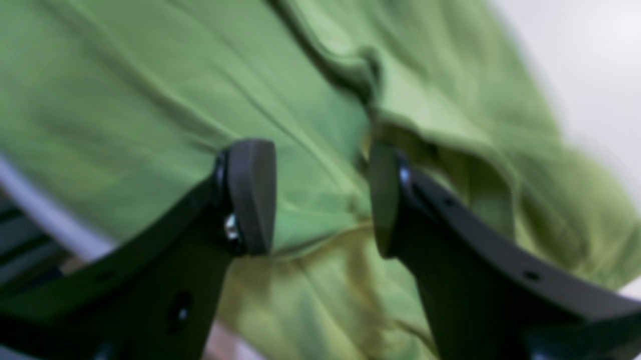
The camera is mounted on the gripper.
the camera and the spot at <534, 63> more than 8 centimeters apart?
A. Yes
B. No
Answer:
A.
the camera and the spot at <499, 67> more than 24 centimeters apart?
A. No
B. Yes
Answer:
A.
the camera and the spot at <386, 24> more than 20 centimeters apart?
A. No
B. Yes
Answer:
A.
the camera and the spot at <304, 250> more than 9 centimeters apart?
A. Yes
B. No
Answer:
A.
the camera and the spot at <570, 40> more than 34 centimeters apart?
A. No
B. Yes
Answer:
A.
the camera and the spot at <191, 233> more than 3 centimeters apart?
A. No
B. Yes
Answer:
B.
